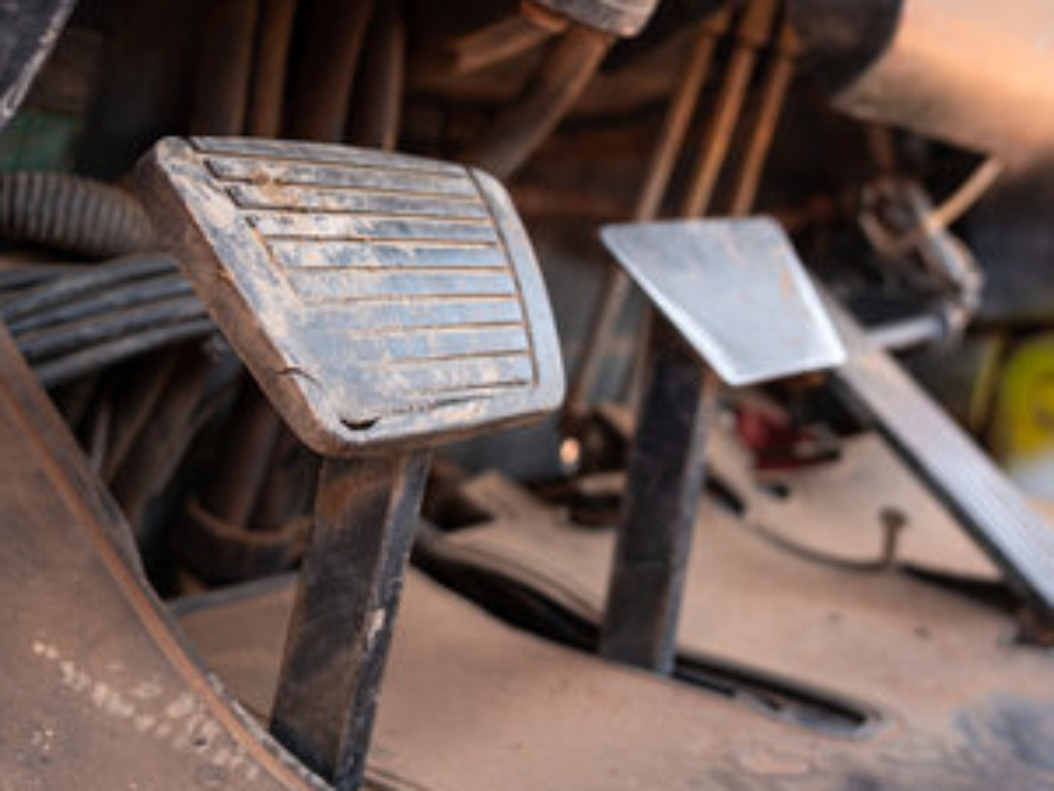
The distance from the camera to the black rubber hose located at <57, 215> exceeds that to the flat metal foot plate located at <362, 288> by 145 millimetres.
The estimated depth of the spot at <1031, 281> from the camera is 1163 millimetres.
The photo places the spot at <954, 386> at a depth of 1238 millimetres.
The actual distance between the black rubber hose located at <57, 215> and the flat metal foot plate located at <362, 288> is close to 201 millimetres.
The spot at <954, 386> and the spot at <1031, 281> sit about 116 millimetres from each other.
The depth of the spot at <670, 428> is 645 millimetres.
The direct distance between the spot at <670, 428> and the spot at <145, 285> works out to 197 millimetres.
